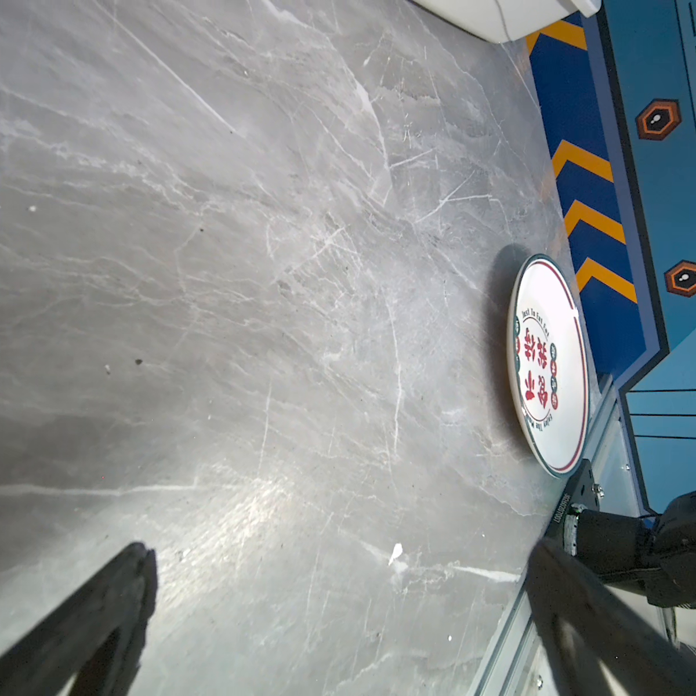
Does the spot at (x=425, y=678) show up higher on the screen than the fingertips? no
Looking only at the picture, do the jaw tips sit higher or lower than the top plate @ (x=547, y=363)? lower
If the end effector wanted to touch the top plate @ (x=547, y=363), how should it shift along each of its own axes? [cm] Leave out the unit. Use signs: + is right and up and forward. +22.2, -11.7, +29.5
